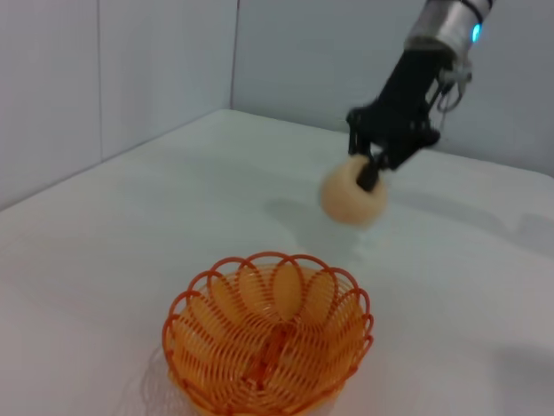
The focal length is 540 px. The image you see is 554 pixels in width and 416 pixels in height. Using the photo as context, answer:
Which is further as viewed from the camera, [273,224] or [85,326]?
[273,224]

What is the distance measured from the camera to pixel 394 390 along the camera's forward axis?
399 mm

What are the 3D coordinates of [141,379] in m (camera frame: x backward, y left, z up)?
(-0.376, 0.094, -0.119)

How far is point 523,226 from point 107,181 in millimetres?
515

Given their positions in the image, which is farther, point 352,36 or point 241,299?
point 352,36

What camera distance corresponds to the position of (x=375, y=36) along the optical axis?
88.3 cm

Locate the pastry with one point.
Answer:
(349, 195)

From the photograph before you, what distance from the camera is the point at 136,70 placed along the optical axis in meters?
0.704

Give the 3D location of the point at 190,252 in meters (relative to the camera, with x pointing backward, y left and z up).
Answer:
(-0.527, 0.085, -0.044)

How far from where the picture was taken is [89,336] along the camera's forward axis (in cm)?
40.6

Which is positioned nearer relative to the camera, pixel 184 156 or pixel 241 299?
pixel 241 299

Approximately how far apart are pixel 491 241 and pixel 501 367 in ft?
0.750

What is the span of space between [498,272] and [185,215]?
0.339 m

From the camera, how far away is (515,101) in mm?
862

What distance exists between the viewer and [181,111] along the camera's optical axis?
2.774 ft

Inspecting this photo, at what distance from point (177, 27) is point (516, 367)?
0.600 meters

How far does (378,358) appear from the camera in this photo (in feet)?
1.398

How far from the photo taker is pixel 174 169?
71.0 centimetres
